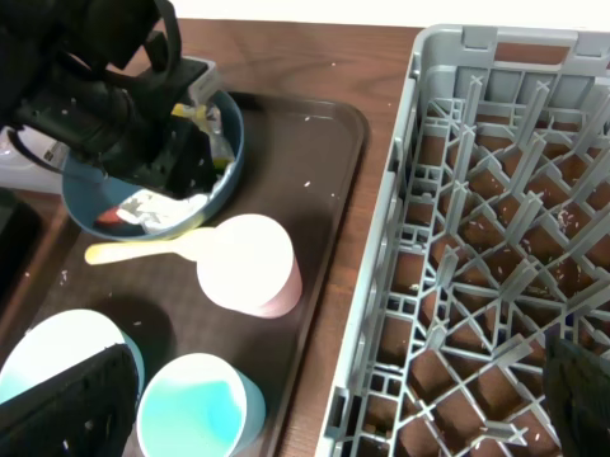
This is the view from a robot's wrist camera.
Question: Let me know the depth of the point at (x=1, y=291). Answer in centimeters. No need to be exact. Format: JSON
Answer: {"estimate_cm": 45}

Question: Let me know the depth of the point at (x=392, y=283). Answer in centimeters. No need to be exact. Format: JSON
Answer: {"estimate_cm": 36}

Question: Let me know the depth of the point at (x=90, y=340). Answer in centimeters. No need to be exact. Format: JSON
Answer: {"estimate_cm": 39}

Question: Let me know the depth of the point at (x=70, y=122). Answer in centimeters. No need to be exact. Format: JSON
Answer: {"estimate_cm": 29}

Question: Let me know the depth of the point at (x=468, y=232). Answer in centimeters. No need to be exact. Format: JSON
Answer: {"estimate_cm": 37}

Question: Let me know the depth of the point at (x=154, y=183). Answer in centimeters. No need to be exact. Format: JSON
Answer: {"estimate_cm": 36}

Question: Please report the distance between the lens and the point at (x=510, y=316). Answer in centimeters. No need to be exact. Format: JSON
Answer: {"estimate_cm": 32}

